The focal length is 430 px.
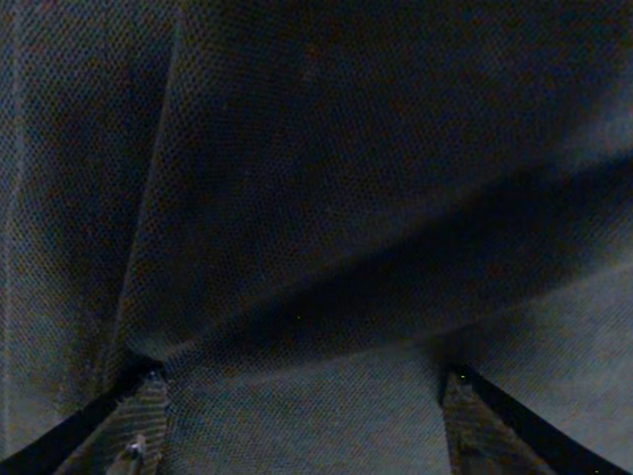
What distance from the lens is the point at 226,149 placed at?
0.078 metres

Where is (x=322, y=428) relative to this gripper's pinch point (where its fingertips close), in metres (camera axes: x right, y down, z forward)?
(0.007, 0.011, 0.006)

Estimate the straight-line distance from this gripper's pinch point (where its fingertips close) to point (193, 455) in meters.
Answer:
0.032

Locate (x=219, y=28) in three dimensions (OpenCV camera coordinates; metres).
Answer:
(-0.016, -0.035, 0.070)

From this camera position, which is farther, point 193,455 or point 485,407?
point 193,455

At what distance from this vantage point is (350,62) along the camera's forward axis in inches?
2.99

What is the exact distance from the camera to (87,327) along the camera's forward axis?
89 millimetres

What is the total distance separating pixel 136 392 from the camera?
3.12 inches

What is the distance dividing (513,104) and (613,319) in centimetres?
5.3

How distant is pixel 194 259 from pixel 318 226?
26 millimetres

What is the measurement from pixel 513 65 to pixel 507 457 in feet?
0.217

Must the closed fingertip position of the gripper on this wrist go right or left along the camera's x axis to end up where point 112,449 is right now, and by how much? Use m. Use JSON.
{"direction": "left", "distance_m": 0.029}

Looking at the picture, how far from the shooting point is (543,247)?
3.53 inches

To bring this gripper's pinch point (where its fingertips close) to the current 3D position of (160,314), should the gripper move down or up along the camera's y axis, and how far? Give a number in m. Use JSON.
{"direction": "up", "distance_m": 0.018}

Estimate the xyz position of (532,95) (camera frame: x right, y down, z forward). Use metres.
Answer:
(0.039, -0.026, 0.079)

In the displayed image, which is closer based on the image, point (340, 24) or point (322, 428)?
point (340, 24)

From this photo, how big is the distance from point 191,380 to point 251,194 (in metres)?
0.044

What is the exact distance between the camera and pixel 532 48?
7.6cm

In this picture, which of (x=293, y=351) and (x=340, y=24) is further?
(x=293, y=351)

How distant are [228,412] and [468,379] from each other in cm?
5.4

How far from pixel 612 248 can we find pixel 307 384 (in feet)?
0.229

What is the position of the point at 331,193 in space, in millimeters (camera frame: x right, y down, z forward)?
(3, -8, 83)

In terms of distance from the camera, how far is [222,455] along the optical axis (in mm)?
103

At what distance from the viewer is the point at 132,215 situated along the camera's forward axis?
0.272ft

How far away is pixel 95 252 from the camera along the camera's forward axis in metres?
0.084
